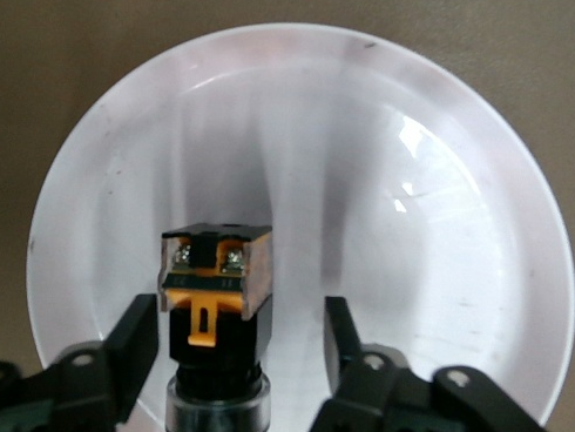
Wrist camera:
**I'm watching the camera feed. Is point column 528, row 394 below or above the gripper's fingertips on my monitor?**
below

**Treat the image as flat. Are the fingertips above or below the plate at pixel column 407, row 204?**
below

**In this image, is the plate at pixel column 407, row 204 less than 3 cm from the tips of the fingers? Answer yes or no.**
no

